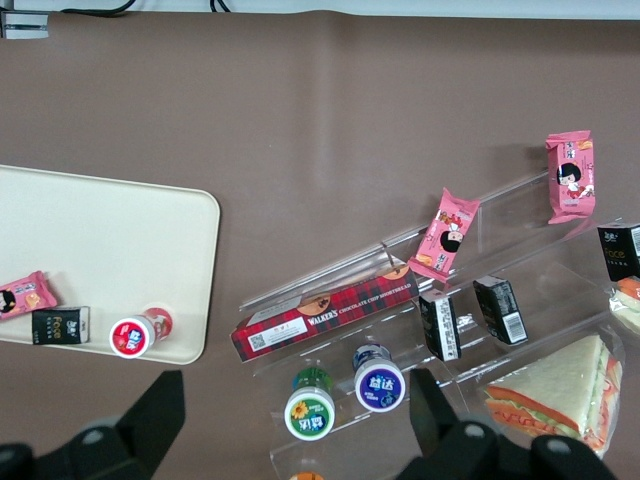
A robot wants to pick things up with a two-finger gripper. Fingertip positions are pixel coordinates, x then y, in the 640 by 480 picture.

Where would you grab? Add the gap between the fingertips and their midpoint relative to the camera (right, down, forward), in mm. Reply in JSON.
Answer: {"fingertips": [[277, 402], [342, 409]], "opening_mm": 76, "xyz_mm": [-17, 193, 446]}

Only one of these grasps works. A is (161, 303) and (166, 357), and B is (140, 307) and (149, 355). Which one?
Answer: B

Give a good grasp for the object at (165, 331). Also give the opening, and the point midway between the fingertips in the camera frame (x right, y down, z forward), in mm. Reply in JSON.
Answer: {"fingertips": [[129, 308], [153, 355]], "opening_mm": 74, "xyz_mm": [-256, 129, 536]}

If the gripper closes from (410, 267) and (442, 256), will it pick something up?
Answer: No

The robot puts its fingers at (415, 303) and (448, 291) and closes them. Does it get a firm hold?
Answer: Yes

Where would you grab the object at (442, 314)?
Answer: [[417, 326], [458, 319]]

